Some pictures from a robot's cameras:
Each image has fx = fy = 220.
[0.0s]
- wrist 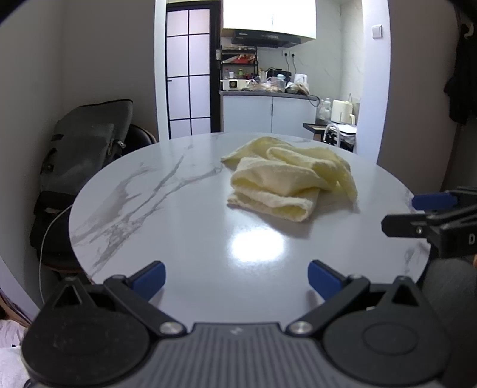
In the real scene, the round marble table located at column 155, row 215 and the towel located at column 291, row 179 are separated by 15.6 centimetres, point to point.
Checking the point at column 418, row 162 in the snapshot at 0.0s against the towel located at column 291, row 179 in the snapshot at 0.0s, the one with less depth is the towel located at column 291, row 179 in the snapshot at 0.0s.
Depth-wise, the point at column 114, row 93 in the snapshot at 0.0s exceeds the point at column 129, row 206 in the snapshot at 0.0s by 49.0 centimetres.
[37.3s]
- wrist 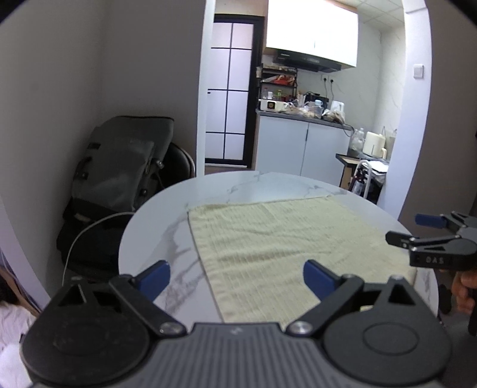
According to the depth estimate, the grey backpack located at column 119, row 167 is 68.3 centimetres from the camera.
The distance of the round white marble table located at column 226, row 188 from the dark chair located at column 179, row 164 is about 39.8 centimetres.
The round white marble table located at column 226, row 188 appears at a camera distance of 50.2 centimetres.
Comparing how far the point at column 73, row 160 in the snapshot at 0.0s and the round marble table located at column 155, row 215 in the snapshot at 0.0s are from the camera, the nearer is the round marble table located at column 155, row 215 in the snapshot at 0.0s.
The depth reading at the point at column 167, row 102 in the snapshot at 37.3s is 82.3 centimetres.
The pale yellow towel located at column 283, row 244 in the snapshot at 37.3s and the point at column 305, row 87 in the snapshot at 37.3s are 250.3 centimetres apart.
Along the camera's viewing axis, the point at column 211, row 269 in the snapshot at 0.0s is 16.9 centimetres out.
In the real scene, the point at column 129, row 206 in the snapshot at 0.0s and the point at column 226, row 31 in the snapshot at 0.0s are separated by 235.0 centimetres, point to point.
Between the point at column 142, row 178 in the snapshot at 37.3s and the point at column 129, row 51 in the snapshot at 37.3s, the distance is 59.8 centimetres.
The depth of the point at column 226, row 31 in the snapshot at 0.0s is 171.2 centimetres.
